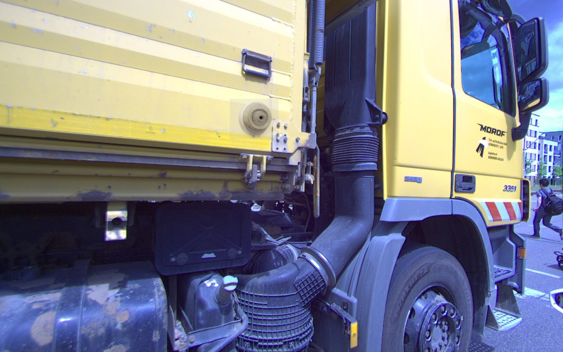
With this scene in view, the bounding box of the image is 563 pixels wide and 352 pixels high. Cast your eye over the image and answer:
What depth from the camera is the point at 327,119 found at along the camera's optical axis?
1831mm

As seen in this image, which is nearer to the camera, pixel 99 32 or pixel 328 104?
pixel 99 32

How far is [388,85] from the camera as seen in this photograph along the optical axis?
1607mm

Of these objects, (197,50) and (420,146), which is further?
(420,146)

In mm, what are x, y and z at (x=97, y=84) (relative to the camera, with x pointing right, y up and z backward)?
(-747, 360, -1158)

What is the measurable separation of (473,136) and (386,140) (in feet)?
2.62

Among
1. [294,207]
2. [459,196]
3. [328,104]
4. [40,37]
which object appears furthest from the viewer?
[294,207]

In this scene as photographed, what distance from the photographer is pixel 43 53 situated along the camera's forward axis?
1.02 m

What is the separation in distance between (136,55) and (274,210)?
7.55ft

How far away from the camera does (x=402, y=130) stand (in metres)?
1.43

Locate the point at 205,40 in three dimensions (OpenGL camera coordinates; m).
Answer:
(-0.28, 0.48, -1.05)

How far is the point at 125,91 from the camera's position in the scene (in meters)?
1.21

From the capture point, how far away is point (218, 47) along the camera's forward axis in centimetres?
108

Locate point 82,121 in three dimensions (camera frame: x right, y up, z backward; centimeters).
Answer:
(-77, 21, -111)

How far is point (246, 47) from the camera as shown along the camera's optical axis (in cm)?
108

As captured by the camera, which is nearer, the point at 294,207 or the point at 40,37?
the point at 40,37

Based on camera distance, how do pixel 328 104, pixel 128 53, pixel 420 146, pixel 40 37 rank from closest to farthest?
pixel 40 37
pixel 128 53
pixel 420 146
pixel 328 104

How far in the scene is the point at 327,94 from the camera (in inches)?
73.3

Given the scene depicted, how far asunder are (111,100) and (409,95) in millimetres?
1353

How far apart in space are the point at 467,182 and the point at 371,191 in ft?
2.57

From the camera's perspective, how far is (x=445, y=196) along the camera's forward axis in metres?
1.88

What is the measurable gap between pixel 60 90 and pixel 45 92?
0.14ft

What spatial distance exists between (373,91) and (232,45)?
3.31ft
